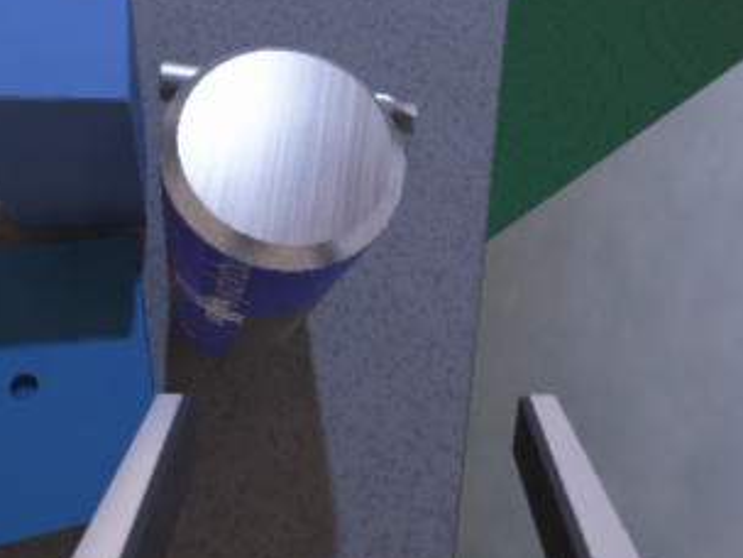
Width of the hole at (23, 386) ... 0.3 inches
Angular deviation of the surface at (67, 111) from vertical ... 2 degrees
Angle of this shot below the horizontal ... 68 degrees
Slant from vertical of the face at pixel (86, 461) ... 90 degrees
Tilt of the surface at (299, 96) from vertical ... 90 degrees
